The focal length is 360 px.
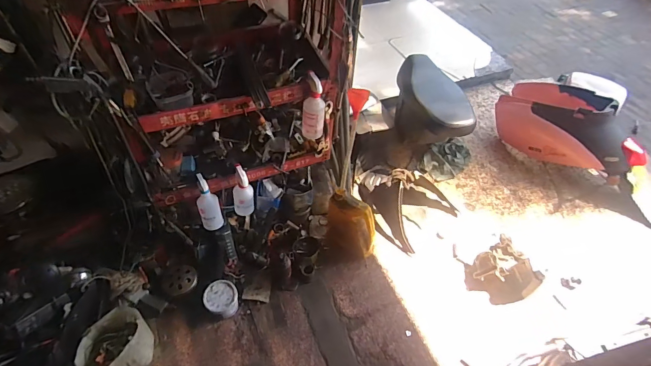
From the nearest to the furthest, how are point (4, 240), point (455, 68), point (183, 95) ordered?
point (183, 95) → point (4, 240) → point (455, 68)

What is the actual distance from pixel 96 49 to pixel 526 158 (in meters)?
1.935

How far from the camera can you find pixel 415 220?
1673 mm

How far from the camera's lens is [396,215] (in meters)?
1.587

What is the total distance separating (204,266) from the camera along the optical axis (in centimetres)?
139.1

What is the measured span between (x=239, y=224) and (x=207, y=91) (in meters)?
0.601

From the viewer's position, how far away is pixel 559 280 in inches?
58.83

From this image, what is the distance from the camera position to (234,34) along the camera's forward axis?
123.4 cm

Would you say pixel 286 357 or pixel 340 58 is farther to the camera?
pixel 286 357

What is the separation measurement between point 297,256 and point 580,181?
1491 millimetres

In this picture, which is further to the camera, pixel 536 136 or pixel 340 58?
pixel 536 136

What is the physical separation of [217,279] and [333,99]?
2.608ft

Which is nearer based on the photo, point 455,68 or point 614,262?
point 614,262

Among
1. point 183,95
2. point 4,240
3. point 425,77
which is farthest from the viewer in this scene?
point 425,77

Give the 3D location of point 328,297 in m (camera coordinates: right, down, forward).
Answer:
(0.011, 0.450, 1.417)

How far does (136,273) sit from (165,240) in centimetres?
15.1

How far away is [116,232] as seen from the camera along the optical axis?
1.344 metres

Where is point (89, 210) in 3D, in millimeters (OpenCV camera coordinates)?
(-842, 98, 1293)

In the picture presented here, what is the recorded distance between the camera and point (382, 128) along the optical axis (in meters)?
1.790

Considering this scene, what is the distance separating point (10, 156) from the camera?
4.022 ft

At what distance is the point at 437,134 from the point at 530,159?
1.972ft

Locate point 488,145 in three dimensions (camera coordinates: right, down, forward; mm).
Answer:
(906, -211, 1987)

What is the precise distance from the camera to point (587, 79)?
79.57 inches
